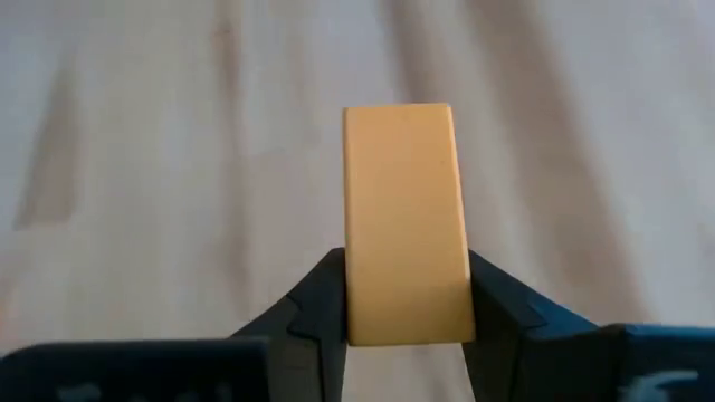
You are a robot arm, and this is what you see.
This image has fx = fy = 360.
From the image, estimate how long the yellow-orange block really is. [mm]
It's about 58 mm long.
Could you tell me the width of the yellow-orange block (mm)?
Just about 28 mm.
